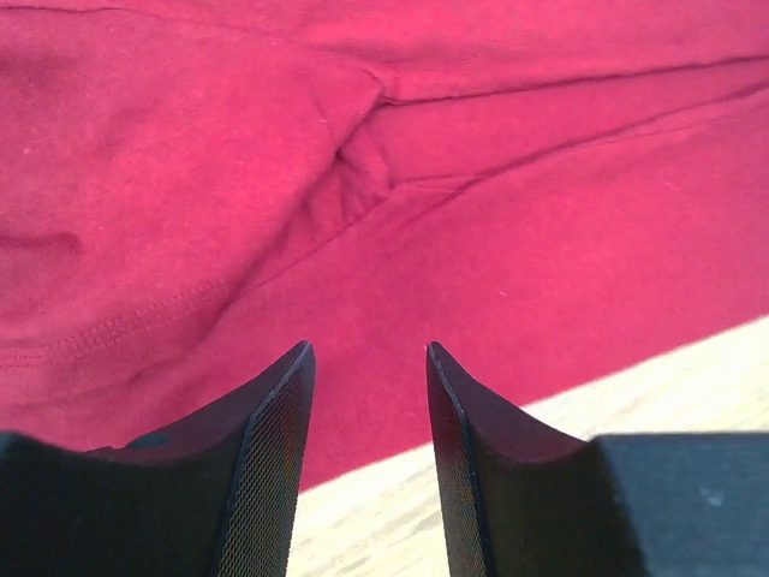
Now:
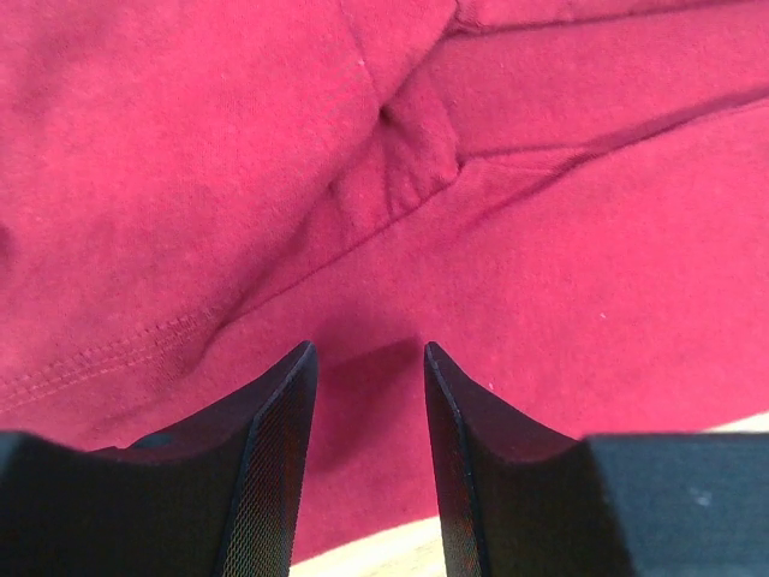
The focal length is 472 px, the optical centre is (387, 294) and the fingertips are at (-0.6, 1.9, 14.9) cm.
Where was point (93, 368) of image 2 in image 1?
[140, 324]
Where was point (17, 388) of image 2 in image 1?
[87, 339]
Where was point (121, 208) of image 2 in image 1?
[165, 215]
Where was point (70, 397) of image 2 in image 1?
[121, 348]
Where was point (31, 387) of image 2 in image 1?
[97, 338]
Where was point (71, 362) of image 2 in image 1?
[126, 318]
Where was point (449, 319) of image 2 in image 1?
[391, 297]
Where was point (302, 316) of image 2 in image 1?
[285, 296]
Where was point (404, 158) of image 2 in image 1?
[353, 182]
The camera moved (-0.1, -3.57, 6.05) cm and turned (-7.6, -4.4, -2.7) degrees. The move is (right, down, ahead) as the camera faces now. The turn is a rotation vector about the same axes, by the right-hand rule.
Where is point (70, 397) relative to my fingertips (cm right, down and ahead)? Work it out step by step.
Match in image 1: (121, 348)
Lens distortion: small
Corrected for the turn = (121, 348) rotated by (7.6, 4.4, 2.7) degrees = (167, 273)
Disparity in y = 273 - 397 = -124 px
Pixels from centre = 273 - 294 = -21 px
Depth = (focal length * move down - pixels from centre * move ahead) / disparity = (472 * (-3.57) - (-21) * 6.05) / (-124) = (-1685.04 - (-127.05)) / (-124) = -1557.99 / (-124) = 12.6 cm
Right of the camera = (x - centre x) * depth / focal length = (70 - 387) * 12.6 / 472 = -8.5 cm
Down from the camera = (y - centre y) * depth / focal length = (397 - 294) * 12.6 / 472 = 2.7 cm
From the fingertips = (right, down, depth) - fingertips = (-8.5, 2.7, 12.6) - (-0.6, 1.9, 14.9) = (-7.9, 0.8, -2.3) cm
Would closing now pinch that exact spot? no
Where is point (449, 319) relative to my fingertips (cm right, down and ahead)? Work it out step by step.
Match in image 1: (391, 297)
Lens distortion: small
Corrected for the turn = (391, 297) rotated by (7.6, 4.4, 2.7) degrees = (429, 235)
Disparity in y = 235 - 319 = -84 px
Pixels from centre = 235 - 294 = -59 px
Depth = (focal length * move down - pixels from centre * move ahead) / disparity = (472 * (-3.57) - (-59) * 6.05) / (-84) = (-1685.04 - (-356.95)) / (-84) = -1328.09 / (-84) = 15.8 cm
Right of the camera = (x - centre x) * depth / focal length = (449 - 387) * 15.8 / 472 = 2.1 cm
Down from the camera = (y - centre y) * depth / focal length = (319 - 294) * 15.8 / 472 = 0.8 cm
From the fingertips = (right, down, depth) - fingertips = (2.1, 0.8, 15.8) - (-0.6, 1.9, 14.9) = (2.7, -1.1, 0.9) cm
Would closing now pinch that exact spot? maybe
